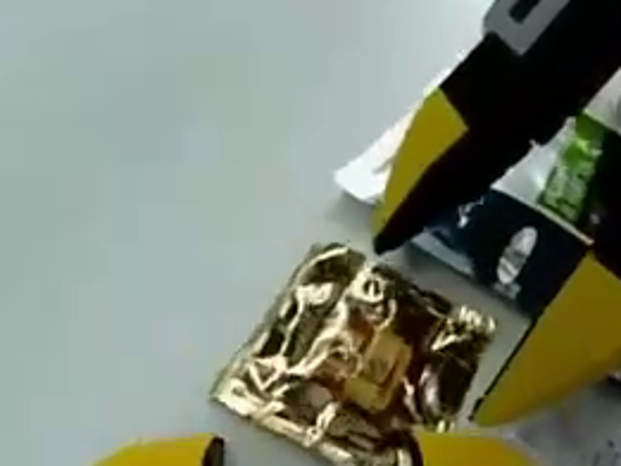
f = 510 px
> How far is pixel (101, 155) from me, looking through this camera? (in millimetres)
182 millimetres.
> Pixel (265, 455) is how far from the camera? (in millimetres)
124 millimetres.
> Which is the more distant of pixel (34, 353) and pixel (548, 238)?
Pixel (548, 238).
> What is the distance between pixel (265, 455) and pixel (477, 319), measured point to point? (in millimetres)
75 millimetres.
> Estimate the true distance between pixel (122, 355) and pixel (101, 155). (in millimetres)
84 millimetres.
